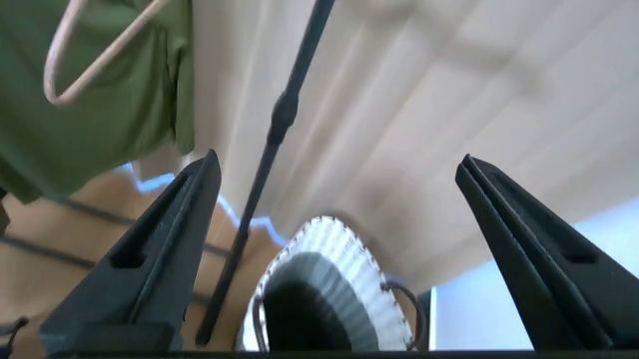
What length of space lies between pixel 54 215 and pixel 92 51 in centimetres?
64.5

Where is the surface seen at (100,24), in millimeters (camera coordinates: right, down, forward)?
(-363, -262, 526)

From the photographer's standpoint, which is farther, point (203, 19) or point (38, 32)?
point (203, 19)

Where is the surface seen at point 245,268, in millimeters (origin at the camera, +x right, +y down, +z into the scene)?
(-241, 288, 1055)

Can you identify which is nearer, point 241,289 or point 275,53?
point 275,53

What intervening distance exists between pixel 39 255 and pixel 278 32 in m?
0.886

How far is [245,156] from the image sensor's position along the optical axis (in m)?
1.007

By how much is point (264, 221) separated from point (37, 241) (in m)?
0.654

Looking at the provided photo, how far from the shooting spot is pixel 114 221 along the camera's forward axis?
0.985 m

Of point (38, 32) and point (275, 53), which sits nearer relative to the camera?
point (38, 32)

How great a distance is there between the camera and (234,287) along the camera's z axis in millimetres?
1015

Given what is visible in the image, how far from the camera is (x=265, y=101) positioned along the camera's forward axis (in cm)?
82.3

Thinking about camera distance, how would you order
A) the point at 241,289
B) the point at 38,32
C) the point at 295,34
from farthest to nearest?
1. the point at 241,289
2. the point at 295,34
3. the point at 38,32

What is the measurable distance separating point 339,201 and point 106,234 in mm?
711

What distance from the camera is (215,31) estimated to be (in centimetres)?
69.1

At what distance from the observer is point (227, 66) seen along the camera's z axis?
2.476 ft

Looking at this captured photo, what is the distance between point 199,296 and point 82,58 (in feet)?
2.310

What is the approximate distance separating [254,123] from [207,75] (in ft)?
0.568

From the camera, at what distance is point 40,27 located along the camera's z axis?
478 mm

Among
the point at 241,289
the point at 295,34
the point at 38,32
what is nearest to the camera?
the point at 38,32

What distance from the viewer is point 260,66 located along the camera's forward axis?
0.742m

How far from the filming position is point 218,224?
1112mm

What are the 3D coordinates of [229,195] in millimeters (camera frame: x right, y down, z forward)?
(-330, 55, 1191)
